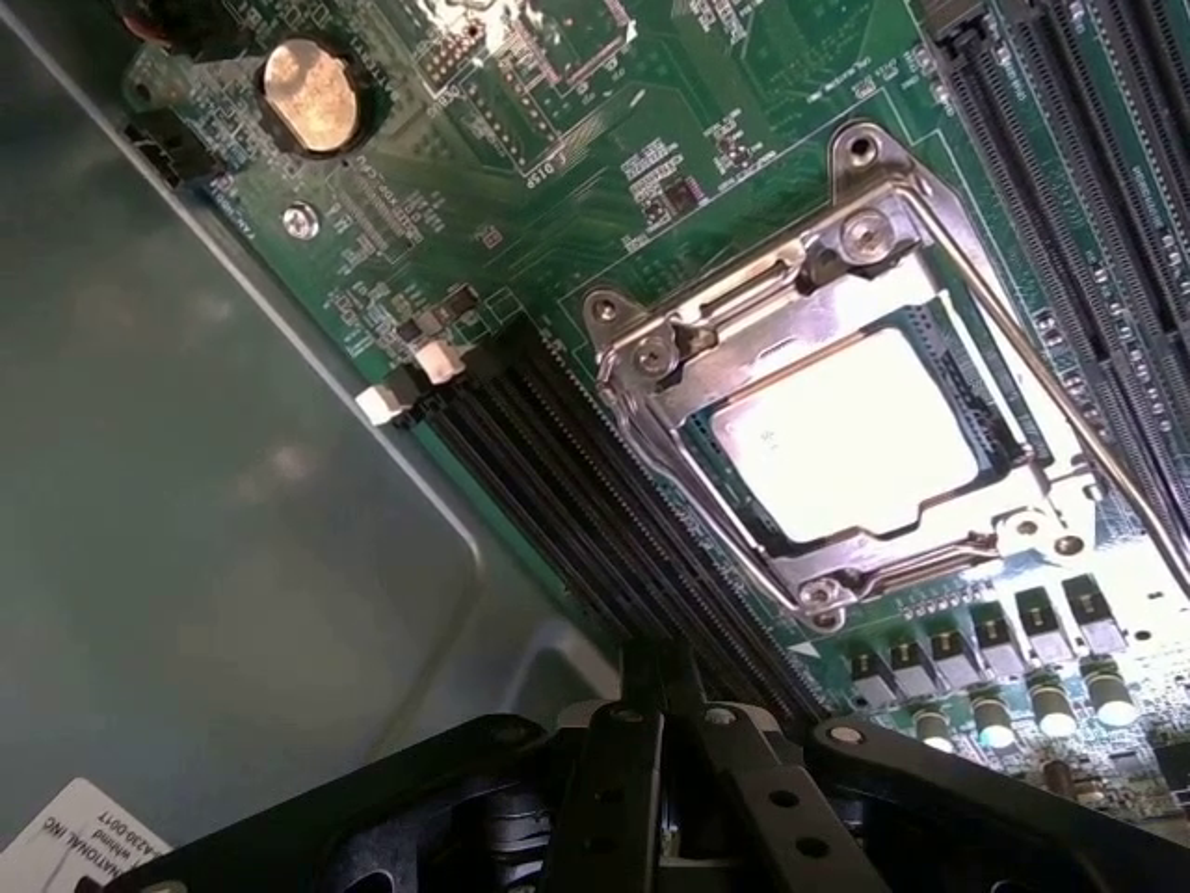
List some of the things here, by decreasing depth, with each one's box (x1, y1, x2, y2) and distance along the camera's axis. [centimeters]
1. cylindrical capacitor: [1043, 759, 1075, 800]; 18.8 cm
2. cylindrical capacitor: [915, 709, 956, 753]; 18.8 cm
3. cylindrical capacitor: [972, 696, 1015, 750]; 17.9 cm
4. cylindrical capacitor: [1030, 683, 1078, 739]; 17.1 cm
5. silver screw: [798, 577, 842, 606]; 17.0 cm
6. black memory slot: [418, 329, 826, 727]; 16.9 cm
7. cylindrical capacitor: [1086, 668, 1140, 727]; 16.6 cm
8. silver screw: [281, 201, 320, 240]; 15.9 cm
9. silver screw: [634, 337, 671, 376]; 14.9 cm
10. silver cpu socket: [584, 123, 1095, 633]; 14.1 cm
11. green circuit board: [125, 0, 1190, 820]; 13.9 cm
12. black memory slot: [939, 15, 1177, 525]; 13.1 cm
13. silver screw: [842, 208, 894, 264]; 12.5 cm
14. silver screw: [703, 707, 736, 726]; 10.4 cm

